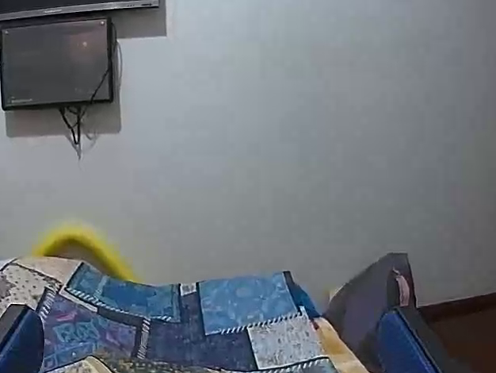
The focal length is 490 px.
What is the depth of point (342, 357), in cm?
80.5
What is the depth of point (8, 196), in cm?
165.0
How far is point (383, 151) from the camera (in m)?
1.73
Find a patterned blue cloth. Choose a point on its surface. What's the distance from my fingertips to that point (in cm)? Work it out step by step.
Where the fingertips would meet: at (210, 321), depth ≈ 12.9 cm
Patterned blue cloth: at (232, 303), depth ≈ 98.9 cm
Ahead = object depth - fingertip depth = 98.9 - 12.9 = 86.0 cm
Right of the fingertips ≈ 5.4 cm
Down from the fingertips ≈ 20.4 cm
Total distance = √(ahead² + right² + down²) = √(86.0² + 5.4² + 20.4²) = 88.6 cm
